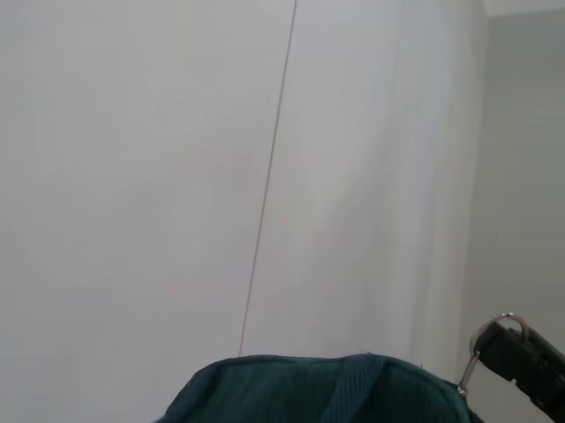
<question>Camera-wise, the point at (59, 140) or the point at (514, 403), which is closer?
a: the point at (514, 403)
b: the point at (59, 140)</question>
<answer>b</answer>
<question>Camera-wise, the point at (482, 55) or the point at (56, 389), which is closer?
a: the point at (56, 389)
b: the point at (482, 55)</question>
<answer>a</answer>
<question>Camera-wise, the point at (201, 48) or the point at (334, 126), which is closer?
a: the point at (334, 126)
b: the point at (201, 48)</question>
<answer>b</answer>
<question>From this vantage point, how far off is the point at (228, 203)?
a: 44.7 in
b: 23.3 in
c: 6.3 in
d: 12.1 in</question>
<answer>b</answer>
